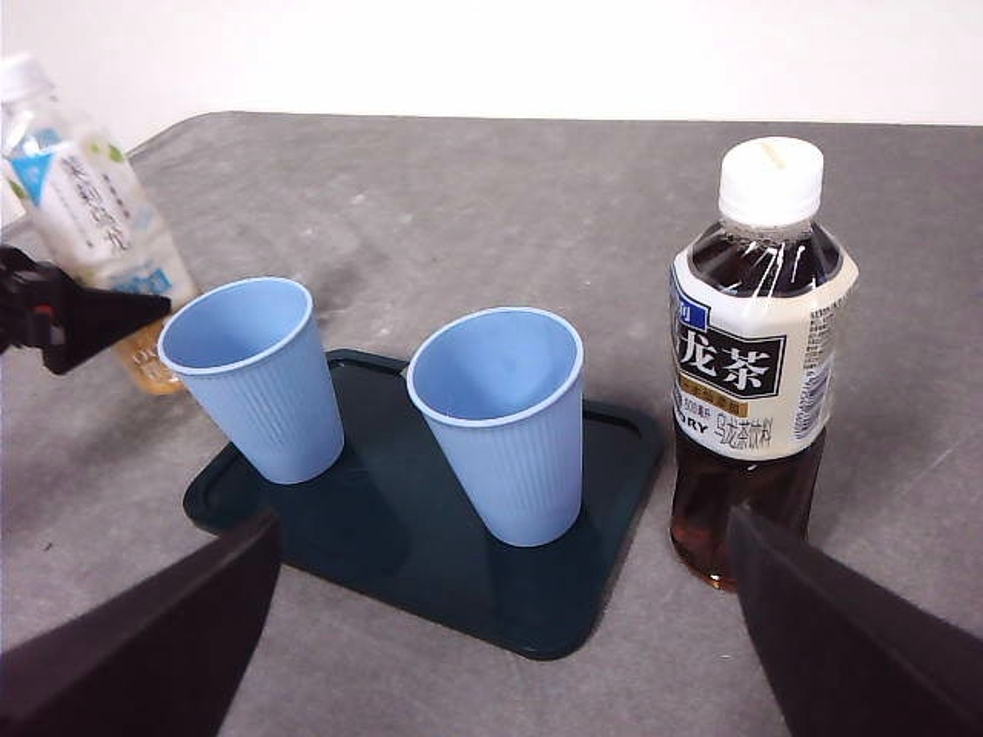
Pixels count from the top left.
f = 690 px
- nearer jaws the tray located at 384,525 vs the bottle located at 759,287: The bottle
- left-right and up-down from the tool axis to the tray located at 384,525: 0.067 m left, 0.152 m down
